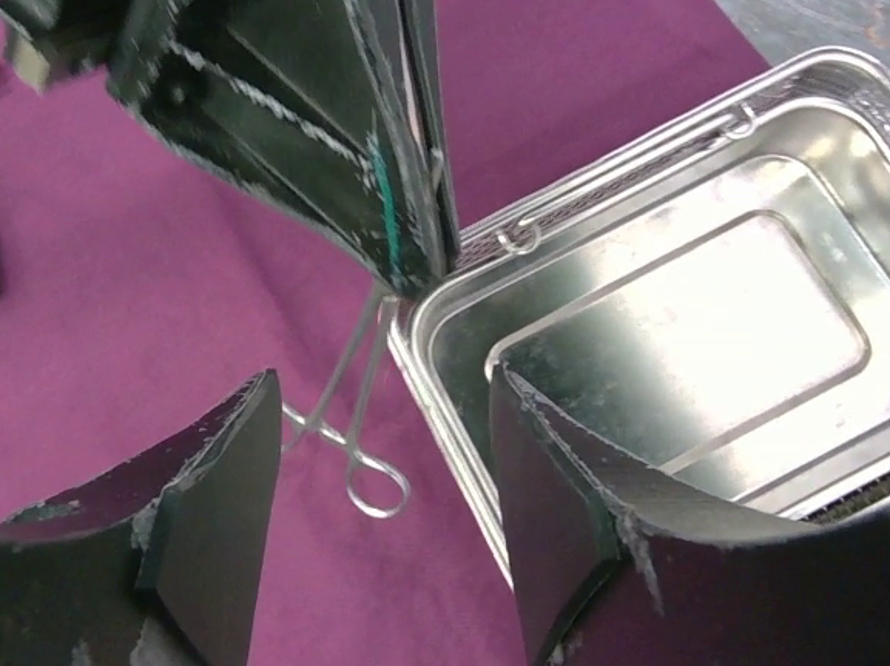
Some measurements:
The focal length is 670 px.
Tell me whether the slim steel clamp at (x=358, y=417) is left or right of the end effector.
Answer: Left
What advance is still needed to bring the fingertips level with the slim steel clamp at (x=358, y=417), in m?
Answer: Approx. 0.091 meters
